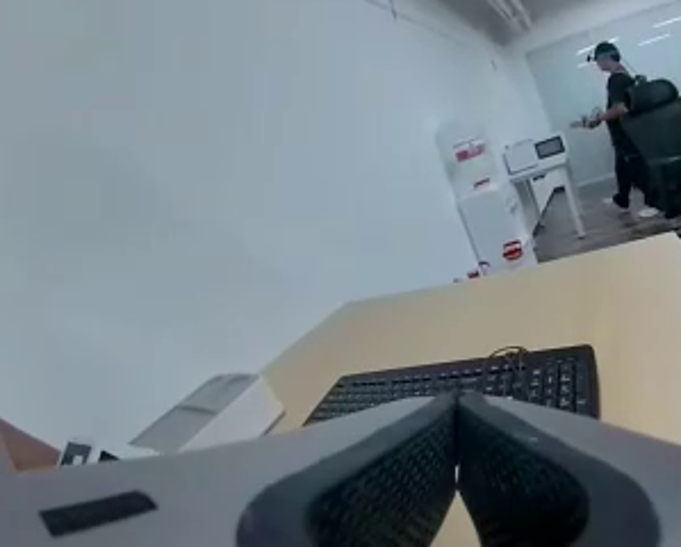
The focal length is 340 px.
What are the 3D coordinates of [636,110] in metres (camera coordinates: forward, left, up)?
(1.349, -1.660, 0.942)

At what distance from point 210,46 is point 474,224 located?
160.3cm

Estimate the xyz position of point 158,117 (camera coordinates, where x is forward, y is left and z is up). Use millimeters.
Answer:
(849, 488, 375)

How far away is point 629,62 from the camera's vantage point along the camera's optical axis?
2844 mm

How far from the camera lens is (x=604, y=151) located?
358.7 cm

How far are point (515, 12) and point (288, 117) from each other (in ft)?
13.310

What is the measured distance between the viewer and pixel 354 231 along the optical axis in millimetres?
1311

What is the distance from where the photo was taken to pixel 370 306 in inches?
41.47

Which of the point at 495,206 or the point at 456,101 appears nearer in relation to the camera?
the point at 495,206

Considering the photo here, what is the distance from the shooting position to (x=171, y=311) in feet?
2.718

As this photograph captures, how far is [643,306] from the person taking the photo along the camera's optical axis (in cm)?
38.5

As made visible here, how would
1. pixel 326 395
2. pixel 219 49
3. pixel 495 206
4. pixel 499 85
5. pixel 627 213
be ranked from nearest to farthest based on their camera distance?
pixel 326 395 → pixel 219 49 → pixel 495 206 → pixel 627 213 → pixel 499 85

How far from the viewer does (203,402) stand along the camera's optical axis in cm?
65.6

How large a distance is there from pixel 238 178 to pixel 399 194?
31.33 inches

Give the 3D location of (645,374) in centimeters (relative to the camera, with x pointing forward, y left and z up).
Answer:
(28.7, -33.2, -13.2)

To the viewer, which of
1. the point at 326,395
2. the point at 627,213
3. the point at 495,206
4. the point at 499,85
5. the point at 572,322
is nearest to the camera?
the point at 572,322

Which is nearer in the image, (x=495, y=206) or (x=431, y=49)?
(x=495, y=206)

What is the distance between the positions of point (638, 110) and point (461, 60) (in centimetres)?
169.9

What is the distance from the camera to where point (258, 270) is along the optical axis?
3.309 feet

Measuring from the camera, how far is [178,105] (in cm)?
89.1

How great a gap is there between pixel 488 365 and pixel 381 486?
0.420 m

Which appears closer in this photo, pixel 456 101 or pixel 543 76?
pixel 456 101

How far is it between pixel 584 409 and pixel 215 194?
3.099 feet
